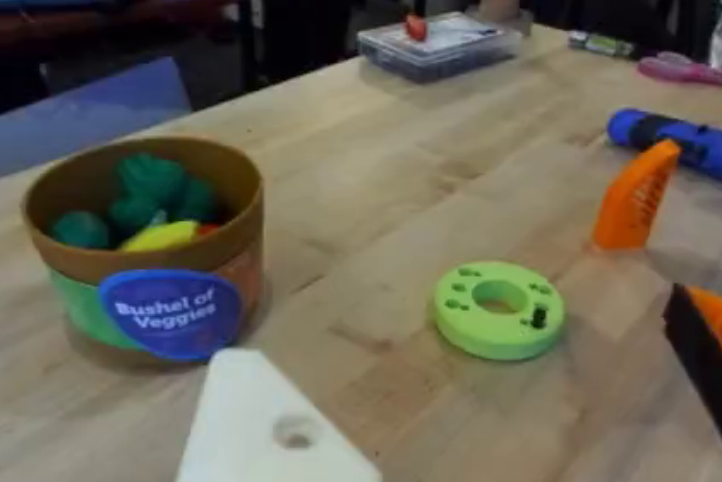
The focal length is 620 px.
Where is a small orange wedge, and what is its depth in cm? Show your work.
Position in the image: (637, 194)
Edges: (612, 249), (655, 144)
Size in pixels = √((655 − 612)² + (249 − 144)²) = 113 px
Actual size ≈ 8.7 cm
Distance = focal length × actual size ÷ size in pixels = 620 × 8.7 ÷ 113 = 47.7 cm
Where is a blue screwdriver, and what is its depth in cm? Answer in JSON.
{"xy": [717, 153], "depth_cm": 59.7}
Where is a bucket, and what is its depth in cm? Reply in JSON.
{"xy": [143, 294], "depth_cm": 33.4}
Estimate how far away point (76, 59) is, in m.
1.660
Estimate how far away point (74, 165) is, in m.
0.396
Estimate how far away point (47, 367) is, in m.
0.384
